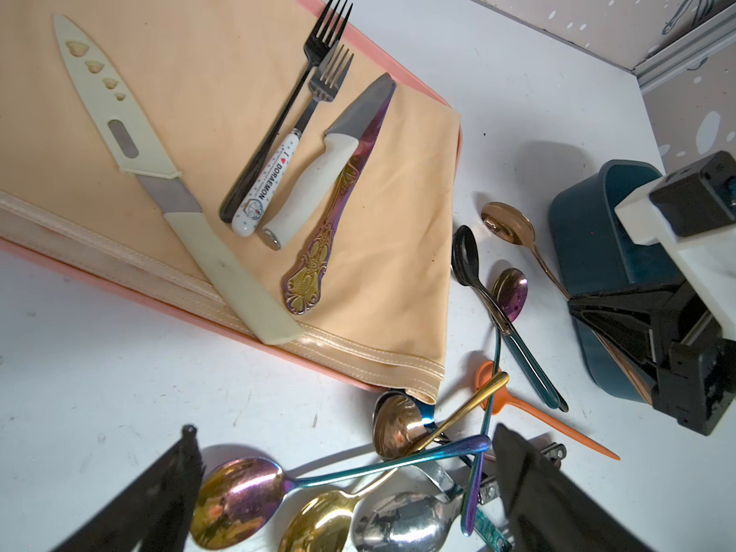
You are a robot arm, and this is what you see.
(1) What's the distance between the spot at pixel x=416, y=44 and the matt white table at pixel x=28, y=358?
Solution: 0.39 m
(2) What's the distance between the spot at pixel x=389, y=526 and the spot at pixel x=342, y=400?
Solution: 0.08 m
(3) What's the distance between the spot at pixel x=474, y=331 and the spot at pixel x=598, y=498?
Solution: 0.21 m
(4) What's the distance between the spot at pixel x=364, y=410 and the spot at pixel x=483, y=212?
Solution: 0.22 m
